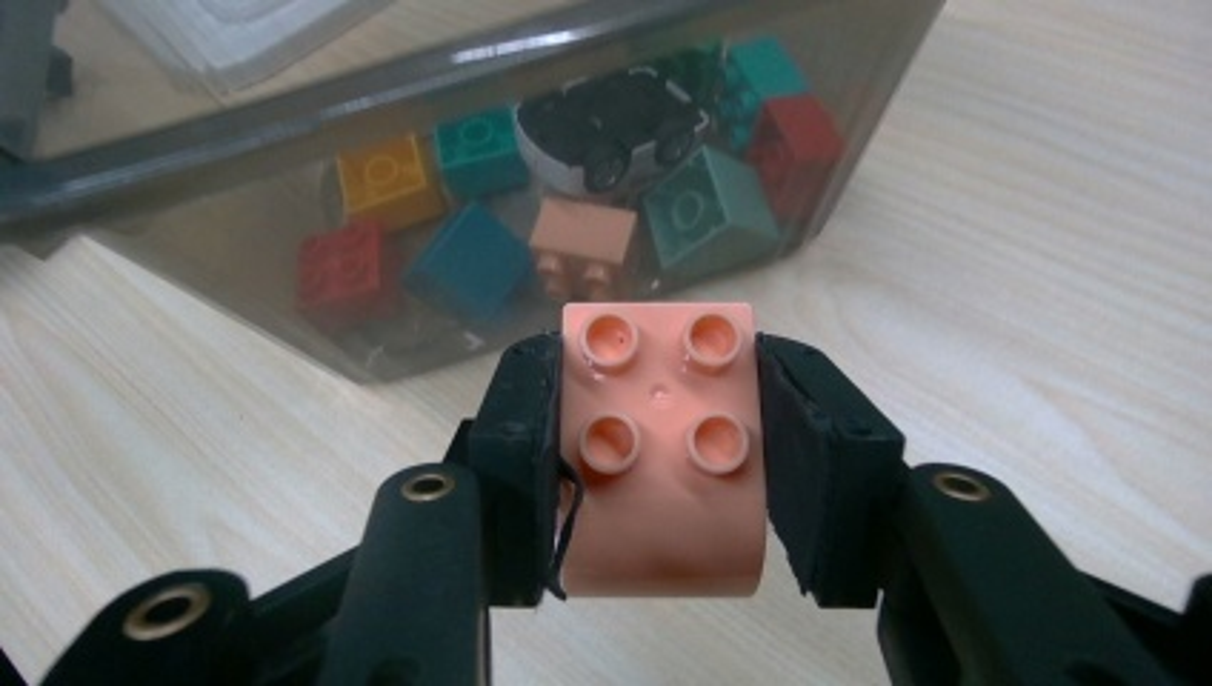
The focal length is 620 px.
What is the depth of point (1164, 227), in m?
0.22
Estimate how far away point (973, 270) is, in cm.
22.1
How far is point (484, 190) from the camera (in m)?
0.14
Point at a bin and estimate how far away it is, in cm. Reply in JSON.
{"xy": [201, 244], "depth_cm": 13.2}
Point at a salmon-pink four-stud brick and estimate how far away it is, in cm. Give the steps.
Pixel: (658, 458)
Endpoints: (664, 304), (664, 595)
Size in the image = 595 - 304 = 291 px
True size ~ 4.6 cm
Depth = focal length * true size / size in the image = 620 * 4.6 / 291 = 9.8 cm
